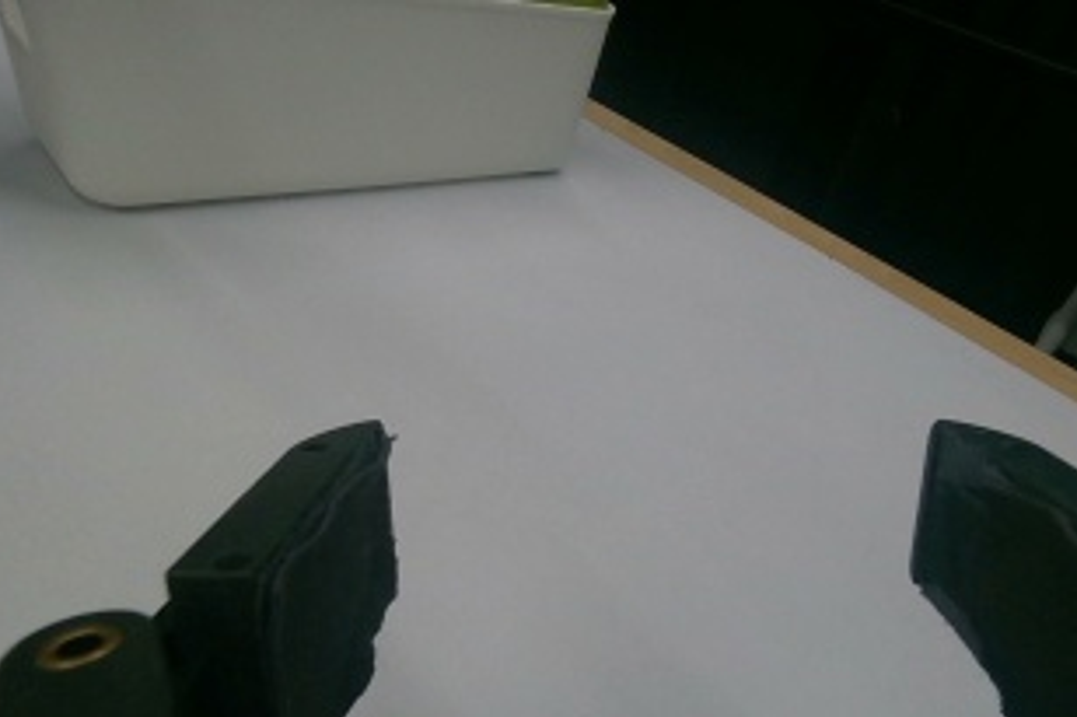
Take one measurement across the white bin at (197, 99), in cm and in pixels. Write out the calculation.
Actual span ≈ 26.3 cm
Edge pixels: (22, 103), (582, 103)
Span in the image = 582 - 22 = 560 px
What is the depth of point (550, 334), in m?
0.32
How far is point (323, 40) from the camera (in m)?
0.32
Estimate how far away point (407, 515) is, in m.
0.23
